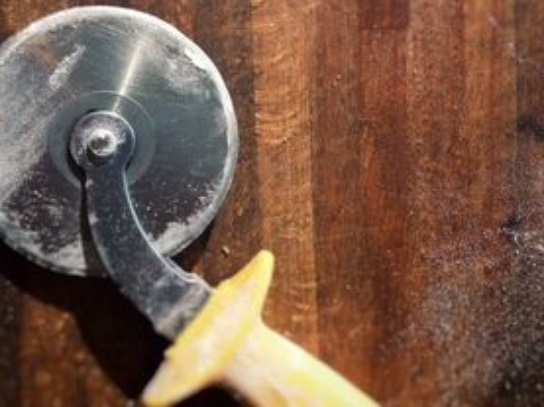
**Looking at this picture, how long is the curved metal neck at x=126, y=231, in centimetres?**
8.6 centimetres

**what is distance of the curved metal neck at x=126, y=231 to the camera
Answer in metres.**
0.384 metres

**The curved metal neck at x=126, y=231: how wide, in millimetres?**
18 millimetres

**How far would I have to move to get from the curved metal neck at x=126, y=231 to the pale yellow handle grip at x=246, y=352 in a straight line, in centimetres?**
6.2 centimetres

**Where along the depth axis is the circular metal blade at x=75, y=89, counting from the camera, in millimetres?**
395 millimetres

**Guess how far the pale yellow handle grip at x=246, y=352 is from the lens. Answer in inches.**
14.9 inches

